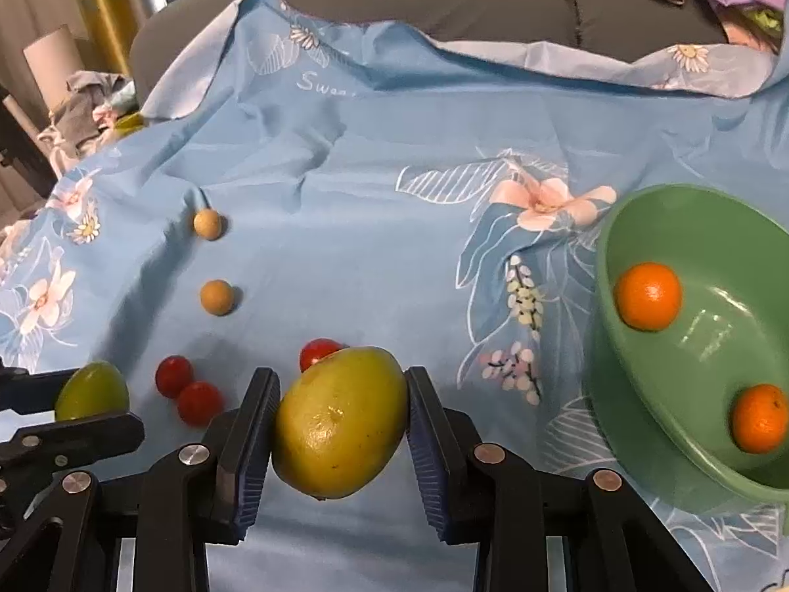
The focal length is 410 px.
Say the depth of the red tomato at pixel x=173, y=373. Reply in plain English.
About 23.9 cm.
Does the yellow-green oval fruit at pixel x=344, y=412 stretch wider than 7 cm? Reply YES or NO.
NO
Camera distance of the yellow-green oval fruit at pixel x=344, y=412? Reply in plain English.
9.5 cm from the camera.
